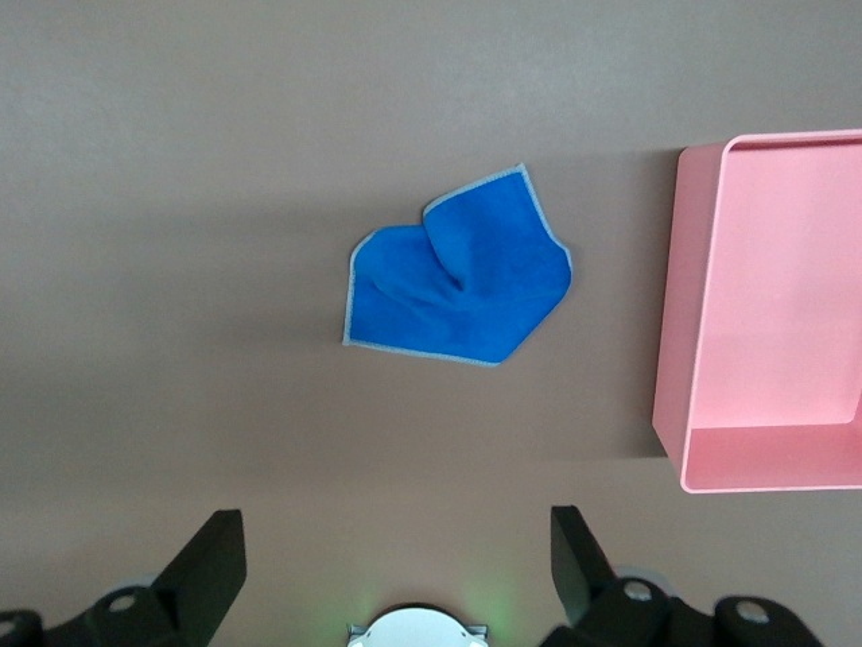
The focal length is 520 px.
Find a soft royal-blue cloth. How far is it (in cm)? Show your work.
Pixel: (455, 286)
Opposite edges: (345, 344), (554, 236)
Apparent size = √((554 − 345)² + (344 − 236)²) = 235 px
True size ≈ 24.3 cm
Distance from the camera = focal length × true size ÷ apparent size = 520 × 24.3 ÷ 235 = 53.8 cm
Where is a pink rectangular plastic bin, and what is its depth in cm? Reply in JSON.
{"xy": [758, 411], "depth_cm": 57.2}
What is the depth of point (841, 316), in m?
0.53
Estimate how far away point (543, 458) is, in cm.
60.1
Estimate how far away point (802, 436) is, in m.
0.56
